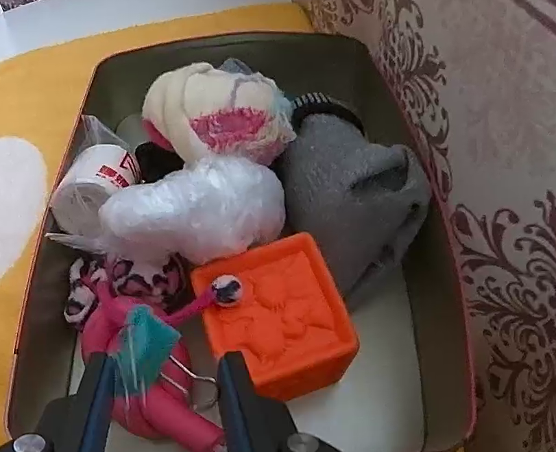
Q1. Could you figure out which of the surface at <59, 258> and the surface at <1, 291> is farther away?
A1. the surface at <1, 291>

Q2. Taking depth into account, what's the distance between the surface at <43, 96> and the surface at <1, 291>?
A2. 194 mm

Q3. From this vantage point, how far off is the surface at <43, 96>?
A3. 316 mm

